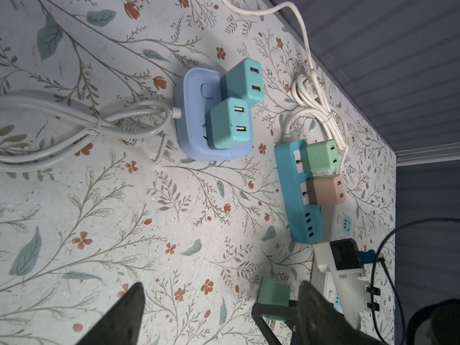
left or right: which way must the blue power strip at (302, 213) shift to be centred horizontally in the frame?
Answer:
Left.
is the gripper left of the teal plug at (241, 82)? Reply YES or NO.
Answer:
YES.
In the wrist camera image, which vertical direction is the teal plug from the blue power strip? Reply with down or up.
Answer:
Up.
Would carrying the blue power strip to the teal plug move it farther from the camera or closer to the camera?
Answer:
Closer.
